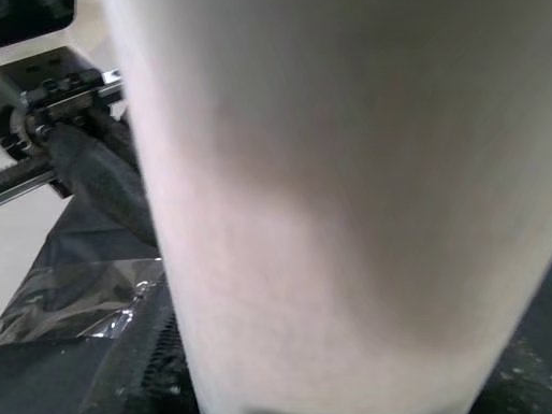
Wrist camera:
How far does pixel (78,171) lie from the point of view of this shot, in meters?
Roughly 0.164m

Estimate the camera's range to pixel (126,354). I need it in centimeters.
Roughly 6.4cm

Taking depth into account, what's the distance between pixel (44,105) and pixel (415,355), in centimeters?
Roughly 16.5cm

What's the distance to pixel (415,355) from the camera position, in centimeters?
Roughly 5.7cm

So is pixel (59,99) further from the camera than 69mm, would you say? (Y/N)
Y

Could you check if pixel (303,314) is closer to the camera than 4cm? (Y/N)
N

